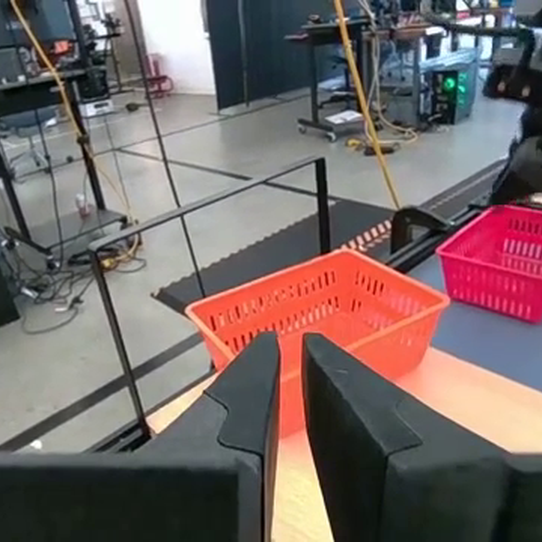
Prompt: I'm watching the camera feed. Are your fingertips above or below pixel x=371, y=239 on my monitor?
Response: The fingertips appear below pixel x=371, y=239 in the frame.

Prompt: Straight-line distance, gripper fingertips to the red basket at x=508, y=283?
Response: 16.7 in in a straight line.

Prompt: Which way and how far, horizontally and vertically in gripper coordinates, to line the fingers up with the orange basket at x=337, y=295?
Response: Shift 2.6 in right and 3.9 in down.

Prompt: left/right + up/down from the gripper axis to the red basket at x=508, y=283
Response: It's 9.4 in right and 4.3 in down.

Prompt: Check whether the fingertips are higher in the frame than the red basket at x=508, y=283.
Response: No.

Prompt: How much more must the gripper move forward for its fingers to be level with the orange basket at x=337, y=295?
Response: Roughly 10.9 in.

